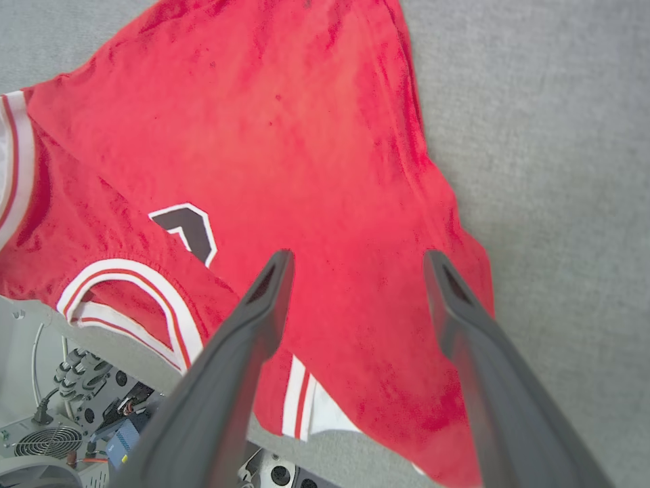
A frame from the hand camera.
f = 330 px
<question>Report the depth value at the red cloth at pixel (300, 135). Tell me briefly.</question>
<answer>About 19.0 centimeters from the camera.</answer>
<question>How much is the distance from the red cloth at pixel (300, 135) to the spot at (542, 211)? Tell me briefly.</question>
<answer>My estimate is 13.3 centimeters.</answer>
<question>The spot at (185, 163) vs the spot at (589, 73): how much deeper into the scene is the first? Tell me briefly.</question>
<answer>The spot at (185, 163) is farther by 7.7 centimeters.</answer>
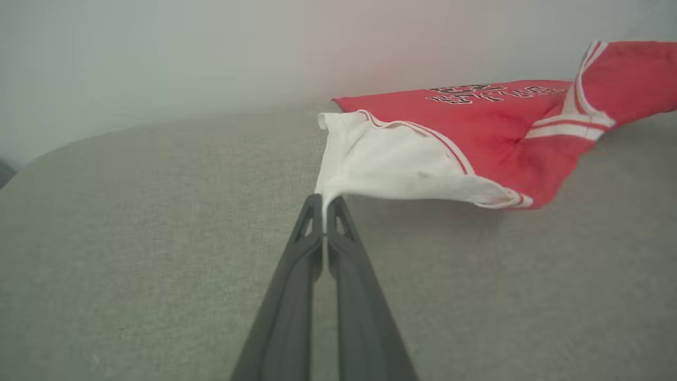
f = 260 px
<question>Report the depth value at the spot at (189, 291). Tell me briefly.</question>
<answer>About 17.2 centimeters from the camera.</answer>
<question>How much is the distance from the spot at (55, 178) to the spot at (101, 48)? Tell me briefly.</question>
<answer>My estimate is 24.2 centimeters.</answer>
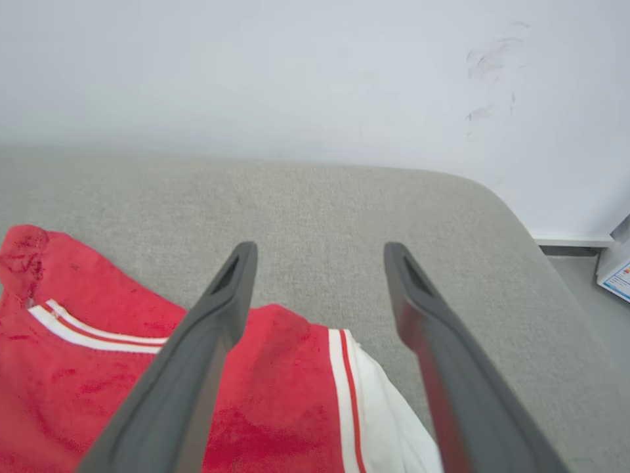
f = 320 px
<question>Report the depth value at the spot at (623, 420). Tell me briefly.</question>
<answer>About 24.2 centimeters from the camera.</answer>
<question>How much is the distance from the spot at (483, 217) to the spot at (623, 420)? Tell me briefly.</question>
<answer>My estimate is 23.4 centimeters.</answer>
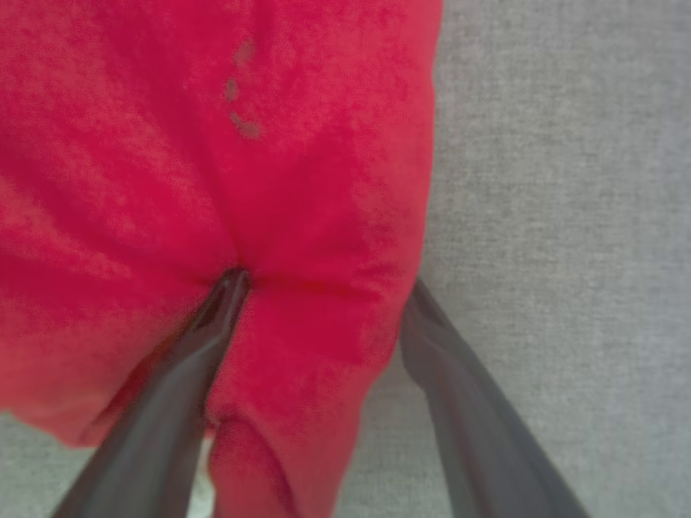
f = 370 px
<question>Report the depth value at the spot at (240, 52). Tell me briefly.</question>
<answer>About 8.2 centimeters from the camera.</answer>
<question>How much is the distance from the spot at (237, 130) to the spot at (240, 52)? Tell me briefly.</question>
<answer>My estimate is 1.8 centimeters.</answer>
